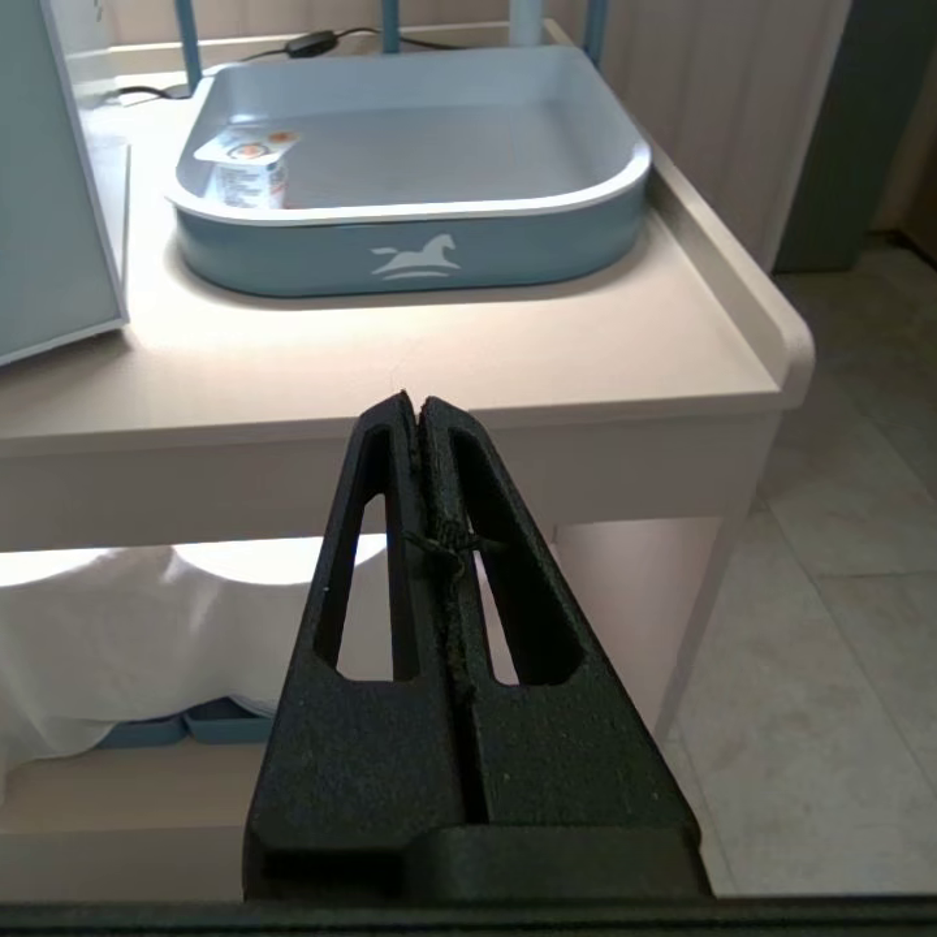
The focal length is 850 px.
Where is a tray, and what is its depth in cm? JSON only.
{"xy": [467, 160], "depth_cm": 72.0}
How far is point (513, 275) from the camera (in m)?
0.549
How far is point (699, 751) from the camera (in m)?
1.254
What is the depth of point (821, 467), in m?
1.630
